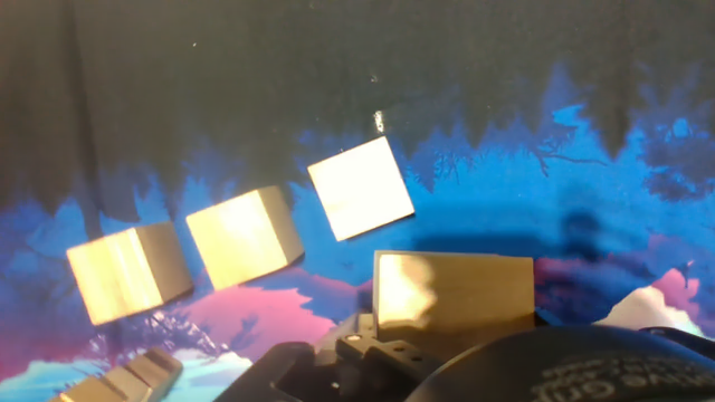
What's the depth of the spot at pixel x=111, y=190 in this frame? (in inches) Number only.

17.0

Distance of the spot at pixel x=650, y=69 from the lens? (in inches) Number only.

15.7

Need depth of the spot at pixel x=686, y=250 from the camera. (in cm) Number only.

40.7

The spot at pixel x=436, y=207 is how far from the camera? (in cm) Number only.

41.6

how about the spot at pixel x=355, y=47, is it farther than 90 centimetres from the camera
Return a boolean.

False

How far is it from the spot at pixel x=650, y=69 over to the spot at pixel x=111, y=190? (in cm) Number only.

45.1

